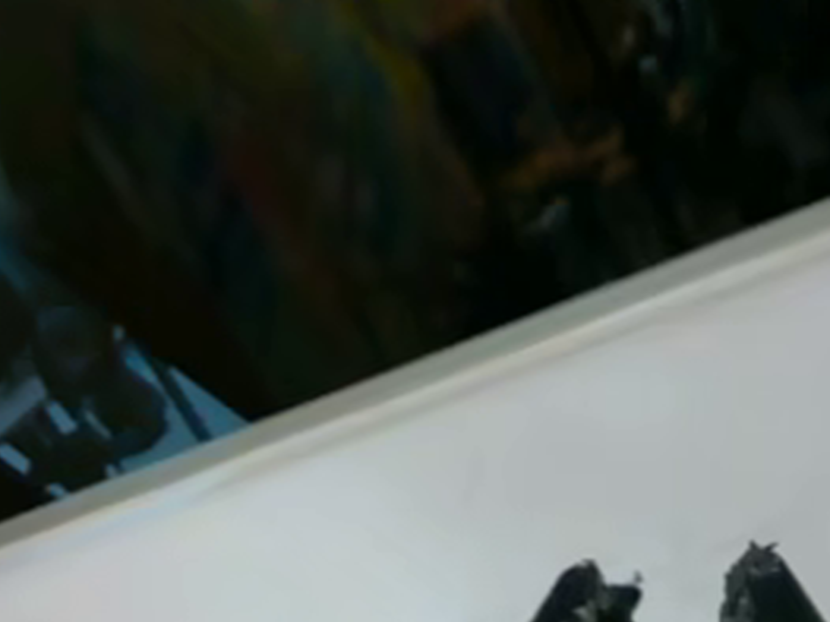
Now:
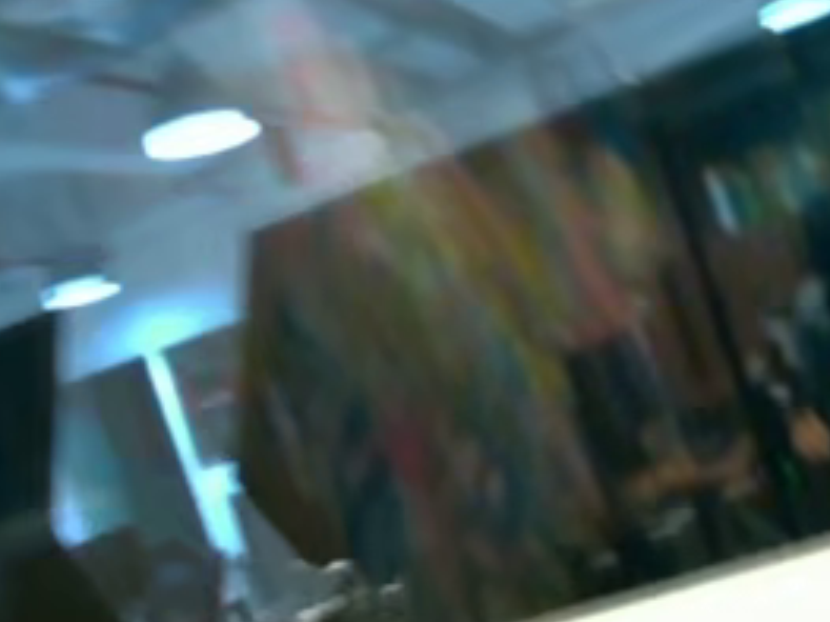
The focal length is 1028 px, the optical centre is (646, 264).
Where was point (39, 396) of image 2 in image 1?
out of view
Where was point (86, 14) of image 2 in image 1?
out of view
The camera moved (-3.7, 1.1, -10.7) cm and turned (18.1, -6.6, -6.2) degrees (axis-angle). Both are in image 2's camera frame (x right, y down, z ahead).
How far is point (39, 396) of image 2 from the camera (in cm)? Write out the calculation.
Same point in image 1: out of view, so can't triangulate
Depth by eye ≈ 105.1 cm
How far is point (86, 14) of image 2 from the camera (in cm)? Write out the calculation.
Same point in image 1: out of view, so can't triangulate
Depth by eye ≈ 112.6 cm
